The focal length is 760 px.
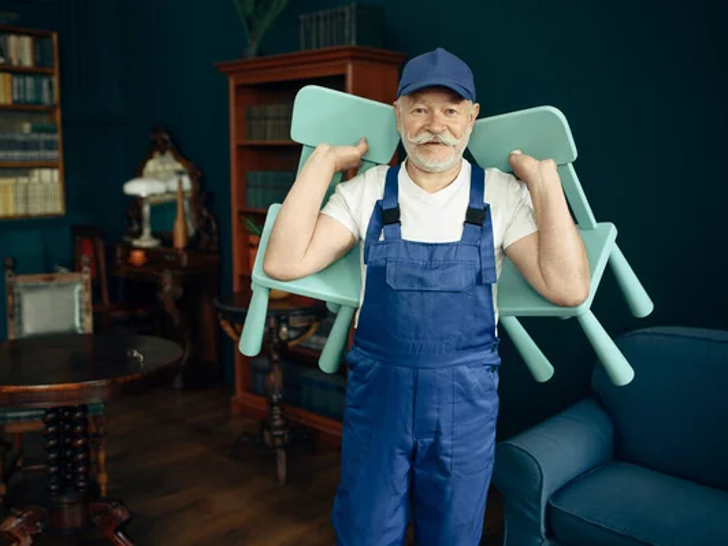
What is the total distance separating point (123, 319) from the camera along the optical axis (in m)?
5.07

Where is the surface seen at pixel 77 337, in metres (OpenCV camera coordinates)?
(-1.17, 0.26, 3.12)

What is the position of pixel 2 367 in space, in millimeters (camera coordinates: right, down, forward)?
(-1244, 325, 2638)

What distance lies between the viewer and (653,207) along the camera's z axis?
114 inches

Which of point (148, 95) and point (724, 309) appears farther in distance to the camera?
point (148, 95)

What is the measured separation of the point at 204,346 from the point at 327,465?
1.68 m

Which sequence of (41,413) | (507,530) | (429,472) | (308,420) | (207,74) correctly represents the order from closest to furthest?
(429,472)
(507,530)
(41,413)
(308,420)
(207,74)

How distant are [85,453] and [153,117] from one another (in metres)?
3.14

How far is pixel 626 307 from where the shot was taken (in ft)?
9.79

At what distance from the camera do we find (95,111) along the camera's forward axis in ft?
18.7

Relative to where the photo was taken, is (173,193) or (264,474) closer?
(264,474)

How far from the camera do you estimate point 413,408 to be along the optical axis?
1.71 metres

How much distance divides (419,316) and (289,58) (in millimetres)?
2365

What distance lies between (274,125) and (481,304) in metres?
2.59

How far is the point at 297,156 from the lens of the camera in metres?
4.30

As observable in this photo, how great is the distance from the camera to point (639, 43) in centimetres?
287

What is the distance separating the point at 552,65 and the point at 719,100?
71 centimetres

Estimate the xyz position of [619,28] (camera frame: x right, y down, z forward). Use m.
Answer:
(0.98, -0.94, 2.92)

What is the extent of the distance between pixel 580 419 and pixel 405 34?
204 cm

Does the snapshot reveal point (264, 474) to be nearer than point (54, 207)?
Yes

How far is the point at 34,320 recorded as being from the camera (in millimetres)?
3376

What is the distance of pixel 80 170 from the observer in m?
5.83

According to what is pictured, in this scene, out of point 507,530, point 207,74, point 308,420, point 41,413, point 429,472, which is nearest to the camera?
point 429,472
